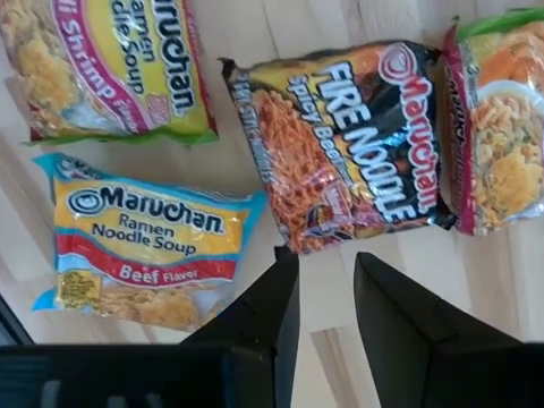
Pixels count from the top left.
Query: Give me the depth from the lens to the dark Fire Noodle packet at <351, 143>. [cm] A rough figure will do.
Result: The dark Fire Noodle packet at <351, 143> sits about 19 cm away.
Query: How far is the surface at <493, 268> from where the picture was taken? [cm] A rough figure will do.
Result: Estimated at 27 cm.
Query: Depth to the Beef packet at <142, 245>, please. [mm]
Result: That's 246 mm.
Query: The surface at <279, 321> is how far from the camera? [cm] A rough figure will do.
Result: The surface at <279, 321> sits about 6 cm away.
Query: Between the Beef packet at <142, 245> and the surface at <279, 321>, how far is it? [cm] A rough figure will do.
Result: I'd say 20 cm.
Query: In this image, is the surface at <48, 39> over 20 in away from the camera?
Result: no
